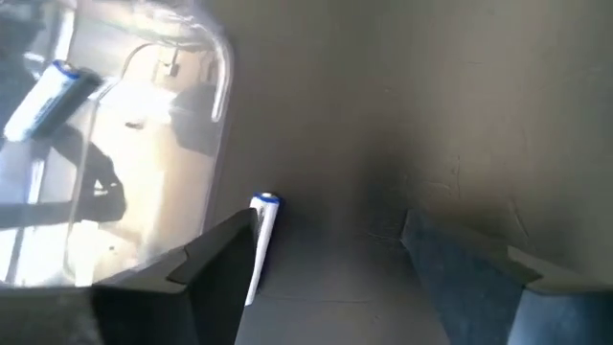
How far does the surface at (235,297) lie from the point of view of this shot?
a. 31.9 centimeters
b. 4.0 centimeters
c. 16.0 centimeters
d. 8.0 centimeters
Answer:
d
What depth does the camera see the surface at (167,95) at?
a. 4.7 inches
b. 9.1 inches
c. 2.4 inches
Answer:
a
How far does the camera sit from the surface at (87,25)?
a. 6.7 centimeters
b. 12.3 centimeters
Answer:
b
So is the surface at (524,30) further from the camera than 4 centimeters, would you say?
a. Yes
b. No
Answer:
a
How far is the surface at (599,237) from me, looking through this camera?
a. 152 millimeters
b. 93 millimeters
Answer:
b
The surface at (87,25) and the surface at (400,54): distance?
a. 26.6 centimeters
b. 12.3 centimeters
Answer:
b
